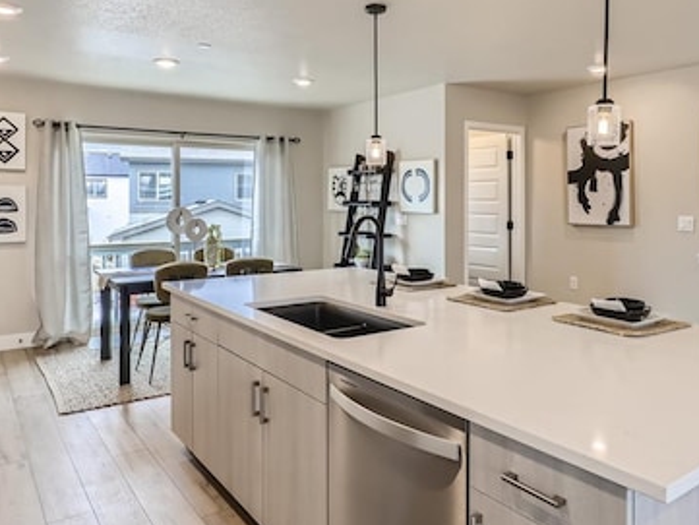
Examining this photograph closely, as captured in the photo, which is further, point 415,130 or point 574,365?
point 415,130

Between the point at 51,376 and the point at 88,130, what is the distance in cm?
235

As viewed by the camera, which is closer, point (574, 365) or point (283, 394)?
point (574, 365)

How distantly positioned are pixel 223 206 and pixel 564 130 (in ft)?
12.2

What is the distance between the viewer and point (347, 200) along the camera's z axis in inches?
252

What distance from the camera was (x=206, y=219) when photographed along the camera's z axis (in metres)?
6.38

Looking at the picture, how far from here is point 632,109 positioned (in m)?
4.77

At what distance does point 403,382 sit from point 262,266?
356 cm

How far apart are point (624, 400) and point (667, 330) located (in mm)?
783

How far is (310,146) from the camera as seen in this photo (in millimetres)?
6822

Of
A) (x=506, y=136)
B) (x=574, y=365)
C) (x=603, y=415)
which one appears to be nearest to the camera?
(x=603, y=415)

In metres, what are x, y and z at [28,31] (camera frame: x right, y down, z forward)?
(-2.03, -1.47, 3.56)

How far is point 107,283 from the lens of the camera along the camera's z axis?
4456 mm

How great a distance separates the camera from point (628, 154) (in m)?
4.85

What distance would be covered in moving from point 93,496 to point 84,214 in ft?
10.9

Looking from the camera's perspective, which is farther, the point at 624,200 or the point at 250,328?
the point at 624,200

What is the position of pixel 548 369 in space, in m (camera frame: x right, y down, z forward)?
(0.53, 0.28, 1.55)

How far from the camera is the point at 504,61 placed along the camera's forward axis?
13.9 ft

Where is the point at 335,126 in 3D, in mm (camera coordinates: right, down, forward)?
(-156, -1626, 6681)

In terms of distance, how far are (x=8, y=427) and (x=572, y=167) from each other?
4.85m

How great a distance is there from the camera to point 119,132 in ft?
18.6

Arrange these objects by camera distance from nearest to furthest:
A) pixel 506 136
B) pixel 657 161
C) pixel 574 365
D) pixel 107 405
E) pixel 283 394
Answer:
pixel 574 365 < pixel 283 394 < pixel 107 405 < pixel 657 161 < pixel 506 136

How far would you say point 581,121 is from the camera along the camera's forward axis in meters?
5.22
